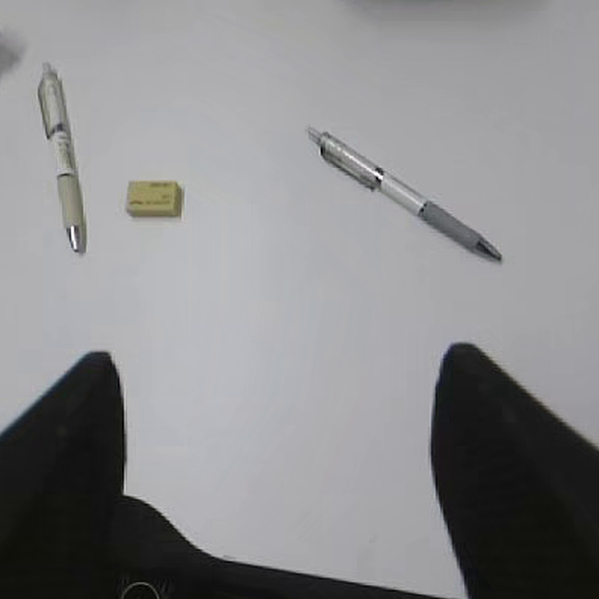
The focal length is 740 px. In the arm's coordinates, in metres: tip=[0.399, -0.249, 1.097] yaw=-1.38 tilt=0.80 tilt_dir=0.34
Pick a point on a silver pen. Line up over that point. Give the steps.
Silver pen: pixel (342, 156)
Where the gripper would land: (359, 491)
Error right in the picture ≈ 0.000 m
Error up in the picture ≈ 0.202 m
Picture right, in the arm's axes = (cos(yaw), sin(yaw)) = (cos(-1.38), sin(-1.38)) = (0.190, -0.982)
Picture up, in the arm's axes = (-sin(yaw), cos(yaw)) = (0.982, 0.190)
Move = error right · picture right + error up · picture up = 0.000 · (0.190, -0.982) + 0.202 · (0.982, 0.190) = (0.198, 0.038) m
Target = tip + move = (0.399, -0.249) + (0.198, 0.038) = (0.597, -0.211) m
Length of the move = √(0.198² + 0.038²) = 0.202 m
Lined up to begin with (within 0.02 m)? 0.202 ≥ 0.02, so no
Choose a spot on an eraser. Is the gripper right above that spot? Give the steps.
Eraser: pixel (148, 197)
Where the gripper would land: (359, 491)
Error right in the picture ≈ -0.125 m
Error up in the picture ≈ 0.181 m
Picture right, in the arm's axes = (cos(yaw), sin(yaw)) = (cos(-1.38), sin(-1.38)) = (0.190, -0.982)
Picture up, in the arm's axes = (-sin(yaw), cos(yaw)) = (0.982, 0.190)
Move = error right · picture right + error up · picture up = -0.125 · (0.190, -0.982) + 0.181 · (0.982, 0.190) = (0.154, 0.157) m
Target = tip + move = (0.399, -0.249) + (0.154, 0.157) = (0.553, -0.092) m
Length of the move = √(0.154² + 0.157²) = 0.220 m
Lined up (within 0.02 m)? 0.220 ≥ 0.02, so no
